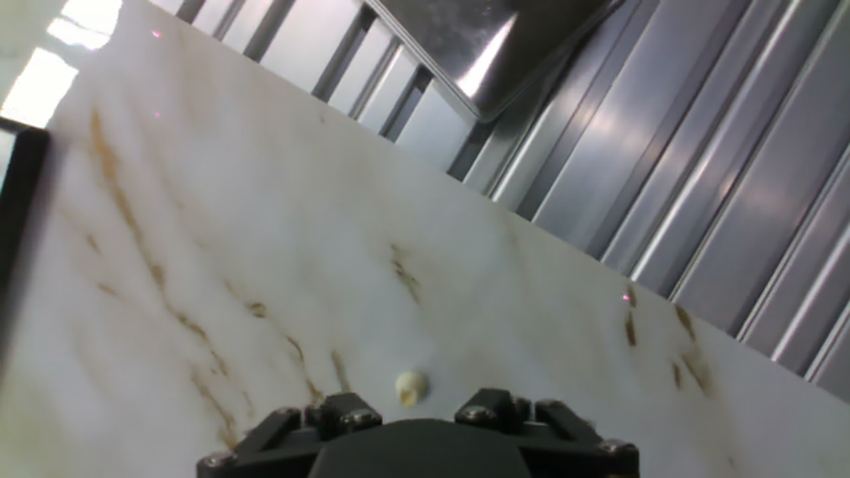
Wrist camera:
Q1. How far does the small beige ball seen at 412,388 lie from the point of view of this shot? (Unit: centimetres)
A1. The small beige ball seen at 412,388 sits about 29.9 centimetres away.

